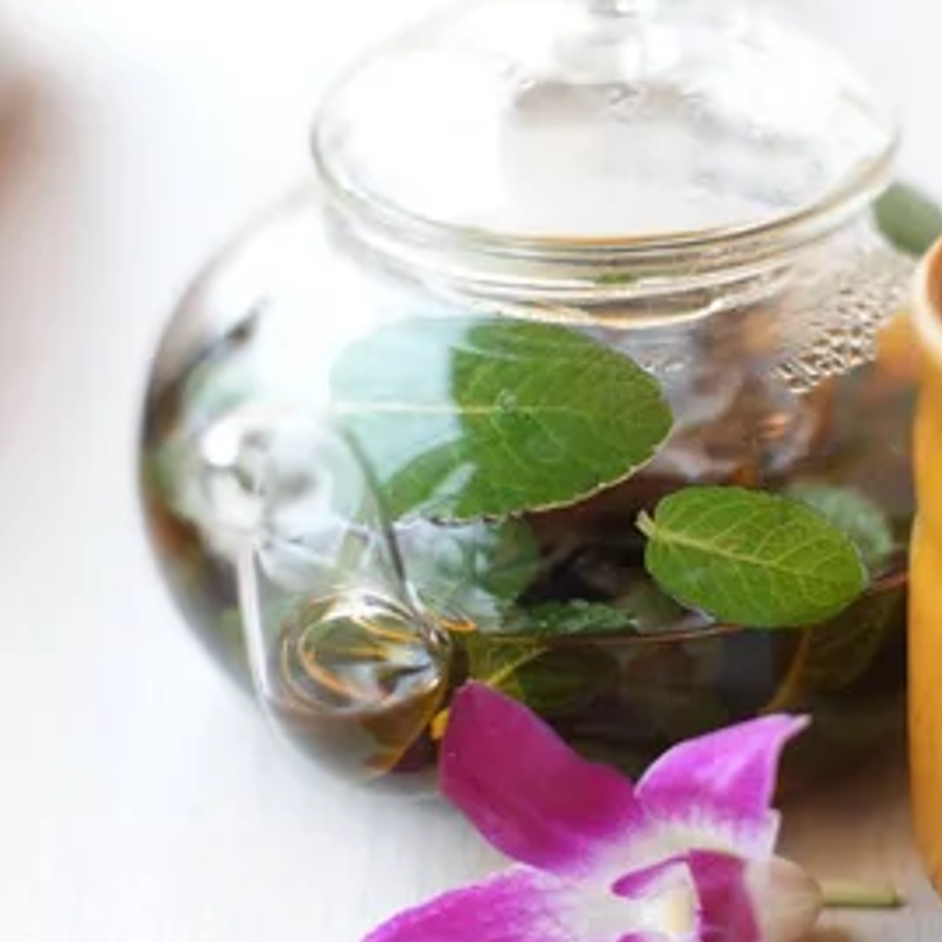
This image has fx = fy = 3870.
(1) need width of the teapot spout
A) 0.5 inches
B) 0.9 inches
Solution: B) 0.9 inches
